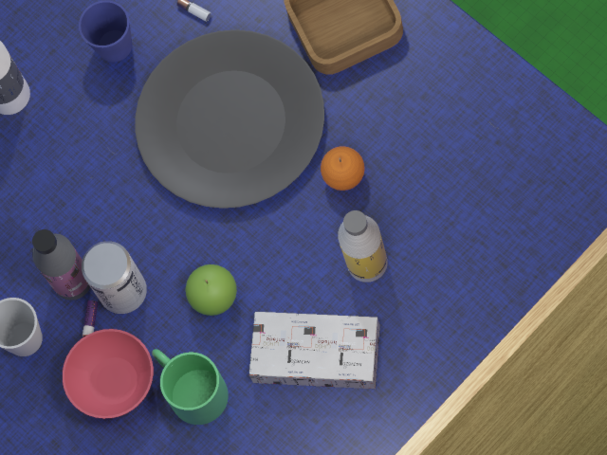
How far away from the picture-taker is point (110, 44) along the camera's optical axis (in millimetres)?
3218

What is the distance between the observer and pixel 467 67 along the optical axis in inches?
123.89

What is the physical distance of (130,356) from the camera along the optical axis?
3058 millimetres

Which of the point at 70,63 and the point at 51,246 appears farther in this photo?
the point at 70,63

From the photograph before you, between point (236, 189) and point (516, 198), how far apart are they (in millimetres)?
381

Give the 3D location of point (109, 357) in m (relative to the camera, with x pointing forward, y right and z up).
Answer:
(3.066, -0.261, -0.175)

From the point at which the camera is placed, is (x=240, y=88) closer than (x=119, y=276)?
No

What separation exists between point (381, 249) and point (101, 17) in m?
0.54

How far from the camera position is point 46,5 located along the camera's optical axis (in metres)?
3.25

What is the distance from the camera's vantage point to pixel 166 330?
3.08m

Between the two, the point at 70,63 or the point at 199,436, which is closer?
the point at 199,436

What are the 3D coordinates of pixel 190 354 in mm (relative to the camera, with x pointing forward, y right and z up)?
(2979, -148, -166)

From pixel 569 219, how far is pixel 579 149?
10.1 cm

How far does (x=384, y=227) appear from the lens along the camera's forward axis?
10.123ft

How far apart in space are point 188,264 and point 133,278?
11.7cm

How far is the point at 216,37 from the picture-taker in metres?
3.19

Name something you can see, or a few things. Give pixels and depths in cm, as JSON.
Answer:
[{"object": "bottle", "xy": [59, 264], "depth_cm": 298.2}, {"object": "bowl", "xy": [107, 373], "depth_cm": 306.1}]

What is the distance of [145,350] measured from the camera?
9.919 ft
